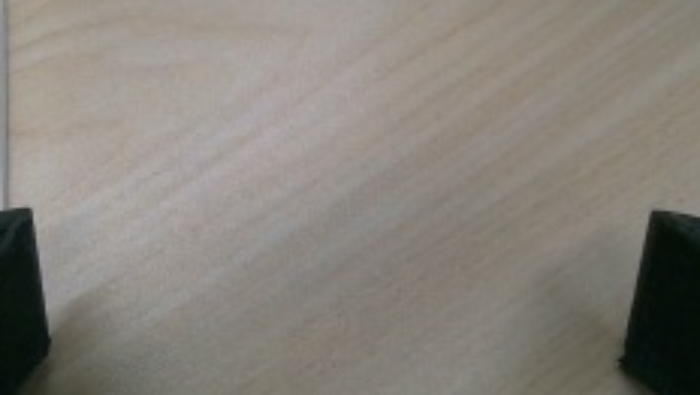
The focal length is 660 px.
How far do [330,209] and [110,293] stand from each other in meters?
0.040

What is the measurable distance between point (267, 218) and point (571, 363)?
0.055m

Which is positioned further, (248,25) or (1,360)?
(248,25)

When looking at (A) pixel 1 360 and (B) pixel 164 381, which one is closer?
(A) pixel 1 360

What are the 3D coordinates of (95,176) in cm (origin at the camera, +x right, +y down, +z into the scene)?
(-4.6, -0.4, 11.4)

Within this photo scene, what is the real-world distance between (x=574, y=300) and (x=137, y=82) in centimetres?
8.8

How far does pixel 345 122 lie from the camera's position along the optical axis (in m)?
0.123

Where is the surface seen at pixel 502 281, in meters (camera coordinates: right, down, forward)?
(0.025, 0.014, 0.112)

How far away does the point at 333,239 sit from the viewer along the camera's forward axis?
11.3 centimetres

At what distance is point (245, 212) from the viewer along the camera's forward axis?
113mm

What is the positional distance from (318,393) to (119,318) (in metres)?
0.034

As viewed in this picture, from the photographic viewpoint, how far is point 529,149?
12.4cm

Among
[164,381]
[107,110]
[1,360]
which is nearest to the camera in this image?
[1,360]

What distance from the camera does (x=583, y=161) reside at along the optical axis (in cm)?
12.4

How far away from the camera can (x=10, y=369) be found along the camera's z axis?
2.98 inches

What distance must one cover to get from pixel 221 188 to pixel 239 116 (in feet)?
0.051

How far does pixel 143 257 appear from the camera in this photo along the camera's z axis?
10.8 centimetres

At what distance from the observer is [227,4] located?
13.4 centimetres

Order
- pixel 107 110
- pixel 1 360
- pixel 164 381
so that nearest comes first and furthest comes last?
pixel 1 360, pixel 164 381, pixel 107 110

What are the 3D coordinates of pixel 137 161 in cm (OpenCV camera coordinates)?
(-3.9, -0.7, 11.6)

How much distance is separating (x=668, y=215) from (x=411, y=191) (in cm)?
4.3

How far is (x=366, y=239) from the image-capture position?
11.3cm
